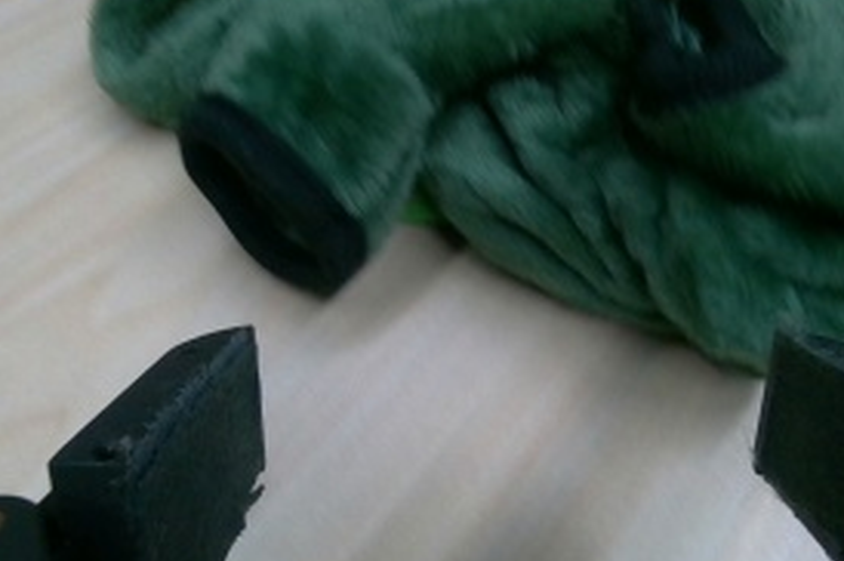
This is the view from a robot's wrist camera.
Is the left half of the image free of the black cuff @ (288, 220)?
Answer:
No
Is there more horizontal room between the black cuff and the left edge of the photo than between it and the right edge?
Answer:
No
Which way should the green plush garment @ (694, 140) slide to get closer to the centre of the photo, left or right?
Answer:
Left
